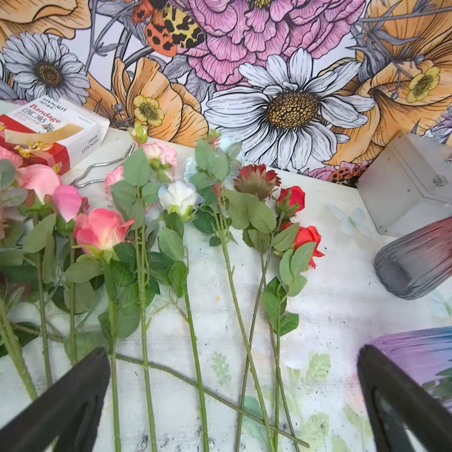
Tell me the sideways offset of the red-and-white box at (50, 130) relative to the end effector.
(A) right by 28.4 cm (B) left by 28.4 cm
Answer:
B
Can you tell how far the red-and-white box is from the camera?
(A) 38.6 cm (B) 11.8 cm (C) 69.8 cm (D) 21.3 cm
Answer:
A
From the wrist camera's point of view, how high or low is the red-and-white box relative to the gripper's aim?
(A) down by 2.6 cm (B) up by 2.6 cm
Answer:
B
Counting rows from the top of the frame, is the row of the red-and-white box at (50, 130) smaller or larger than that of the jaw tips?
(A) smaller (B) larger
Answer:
A
